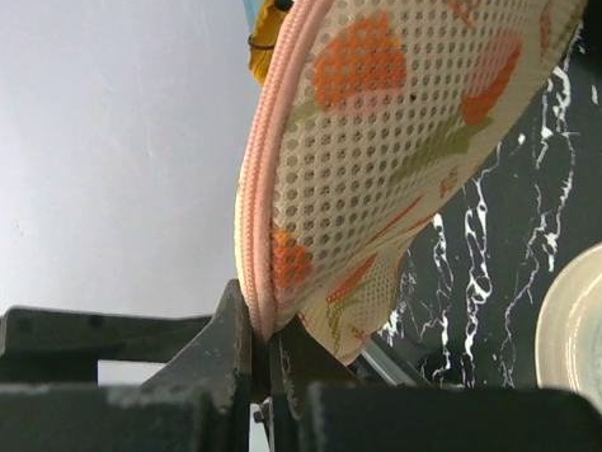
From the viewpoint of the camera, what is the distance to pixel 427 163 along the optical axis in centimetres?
13.1

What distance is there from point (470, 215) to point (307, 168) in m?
0.339

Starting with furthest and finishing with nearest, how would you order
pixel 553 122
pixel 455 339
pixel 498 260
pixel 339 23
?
pixel 455 339 → pixel 498 260 → pixel 553 122 → pixel 339 23

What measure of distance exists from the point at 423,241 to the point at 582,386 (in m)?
0.190

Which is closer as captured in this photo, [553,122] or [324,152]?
[324,152]

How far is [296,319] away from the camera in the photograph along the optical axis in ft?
0.355

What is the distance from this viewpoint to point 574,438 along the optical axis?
0.032 meters

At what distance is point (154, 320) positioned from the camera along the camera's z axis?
0.240m

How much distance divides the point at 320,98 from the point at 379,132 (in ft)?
0.059

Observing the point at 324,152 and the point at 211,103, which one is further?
the point at 211,103

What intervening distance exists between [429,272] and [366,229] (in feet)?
1.228

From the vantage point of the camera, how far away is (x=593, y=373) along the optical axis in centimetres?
31.1

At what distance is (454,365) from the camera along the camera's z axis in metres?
0.464

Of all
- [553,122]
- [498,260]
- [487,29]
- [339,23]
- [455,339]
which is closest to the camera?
[339,23]

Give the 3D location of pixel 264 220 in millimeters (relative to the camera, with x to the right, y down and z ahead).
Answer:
(-7, -1, 97)

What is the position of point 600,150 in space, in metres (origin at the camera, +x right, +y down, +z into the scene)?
(0.172, -0.043, 0.296)

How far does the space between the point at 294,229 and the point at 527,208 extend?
29.7 cm

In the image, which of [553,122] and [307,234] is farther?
[553,122]

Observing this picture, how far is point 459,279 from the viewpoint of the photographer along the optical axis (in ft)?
1.430

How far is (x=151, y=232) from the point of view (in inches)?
29.45

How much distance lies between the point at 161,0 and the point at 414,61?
0.644 meters

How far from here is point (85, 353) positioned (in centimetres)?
22.9

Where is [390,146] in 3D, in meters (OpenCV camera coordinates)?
(0.020, -0.018, 0.114)
